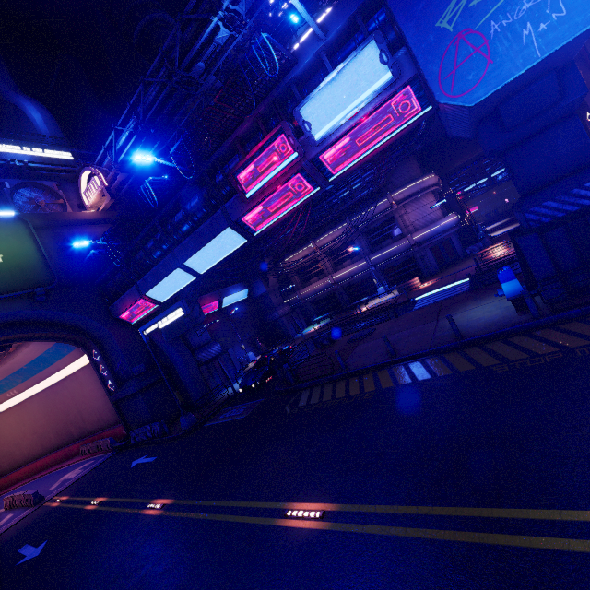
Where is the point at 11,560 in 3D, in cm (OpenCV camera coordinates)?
(-1254, 1176, 1305)

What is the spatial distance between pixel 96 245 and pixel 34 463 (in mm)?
25441

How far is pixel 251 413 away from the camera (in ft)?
54.2

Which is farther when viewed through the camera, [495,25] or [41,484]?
[41,484]

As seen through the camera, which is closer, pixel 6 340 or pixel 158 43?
pixel 6 340

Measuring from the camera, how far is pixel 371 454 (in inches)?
320

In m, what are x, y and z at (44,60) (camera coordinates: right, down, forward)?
(-37.68, -35.32, 44.41)

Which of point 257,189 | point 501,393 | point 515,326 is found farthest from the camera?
point 257,189

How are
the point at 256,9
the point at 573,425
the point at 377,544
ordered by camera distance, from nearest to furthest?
the point at 377,544, the point at 573,425, the point at 256,9

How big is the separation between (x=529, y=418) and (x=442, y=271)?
2507 centimetres

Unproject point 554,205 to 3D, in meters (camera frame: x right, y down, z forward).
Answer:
(9.53, -3.30, 10.83)

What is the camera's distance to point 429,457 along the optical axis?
700 centimetres

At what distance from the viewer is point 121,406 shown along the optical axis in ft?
80.1

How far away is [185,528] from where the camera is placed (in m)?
9.02

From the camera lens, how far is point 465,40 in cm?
868

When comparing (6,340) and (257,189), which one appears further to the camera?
(6,340)

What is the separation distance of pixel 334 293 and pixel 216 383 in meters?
18.0

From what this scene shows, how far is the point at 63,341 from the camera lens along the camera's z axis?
24328mm

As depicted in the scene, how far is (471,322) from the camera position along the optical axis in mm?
13164

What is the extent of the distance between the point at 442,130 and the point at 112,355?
3749 centimetres

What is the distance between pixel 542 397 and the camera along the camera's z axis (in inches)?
279

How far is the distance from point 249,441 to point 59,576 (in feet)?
23.9

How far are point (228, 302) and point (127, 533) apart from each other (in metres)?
25.1
